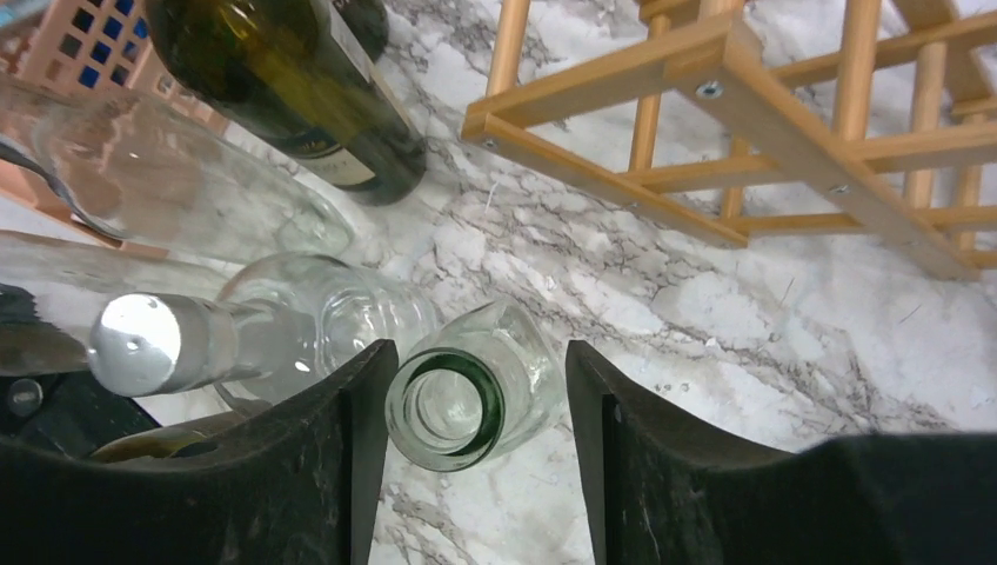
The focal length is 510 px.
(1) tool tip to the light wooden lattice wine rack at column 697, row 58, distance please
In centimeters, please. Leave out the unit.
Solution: 10.3
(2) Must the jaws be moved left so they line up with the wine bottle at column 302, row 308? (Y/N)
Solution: Y
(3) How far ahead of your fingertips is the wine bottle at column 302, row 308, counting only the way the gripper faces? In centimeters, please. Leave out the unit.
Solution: 6.1
